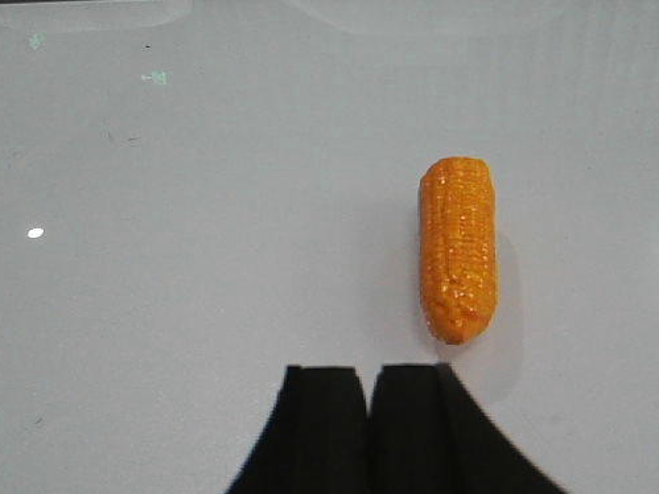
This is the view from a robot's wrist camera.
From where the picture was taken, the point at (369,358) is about 32.1 centimeters away.
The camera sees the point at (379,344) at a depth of 32.7 centimeters.
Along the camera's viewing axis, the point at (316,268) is 37.9 centimeters out.
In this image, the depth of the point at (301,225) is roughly 41.5 centimeters.
